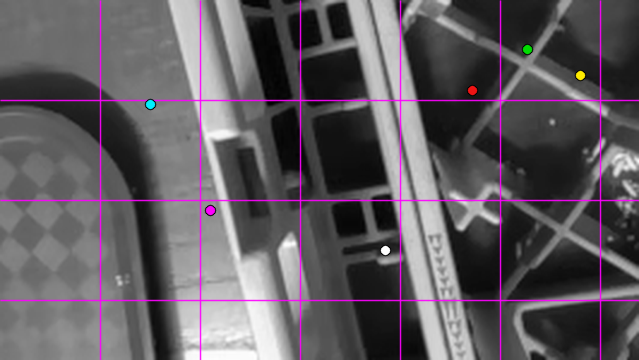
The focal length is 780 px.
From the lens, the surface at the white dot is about twenty-eight centimetres away.
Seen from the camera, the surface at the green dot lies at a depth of twenty-seven centimetres.
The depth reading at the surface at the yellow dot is twenty-eight centimetres.
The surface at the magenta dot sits thirty centimetres from the camera.
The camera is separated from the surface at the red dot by twenty-eight centimetres.
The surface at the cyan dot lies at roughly thirty centimetres from the camera.
